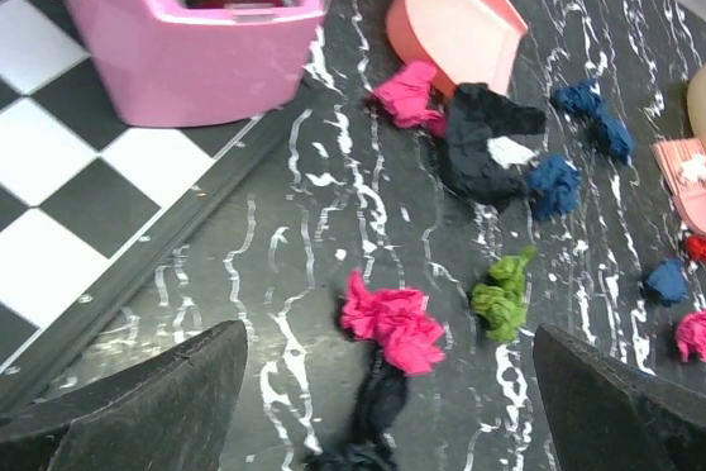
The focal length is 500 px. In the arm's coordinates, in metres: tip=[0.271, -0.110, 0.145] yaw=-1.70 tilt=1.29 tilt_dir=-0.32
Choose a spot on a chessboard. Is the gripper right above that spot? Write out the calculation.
Chessboard: pixel (103, 194)
Going straight down, the gripper lands at: (250, 386)
Gap right in the picture ≈ -0.082 m
Gap up in the picture ≈ 0.073 m
Picture right, in the arm's axes = (cos(yaw), sin(yaw)) = (cos(-1.70), sin(-1.70)) = (-0.129, -0.992)
Picture up, in the arm's axes = (-sin(yaw), cos(yaw)) = (0.992, -0.129)
Move = gap right × picture right + gap up × picture up = -0.082 × (-0.129, -0.992) + 0.073 × (0.992, -0.129) = (0.083, 0.072) m
Target = tip + move = (0.271, -0.110) + (0.083, 0.072) = (0.354, -0.038) m
Distance to move = √(0.083² + 0.072²) = 0.110 m
Lined up (within 0.02 m)? 0.110 ≥ 0.02, so no
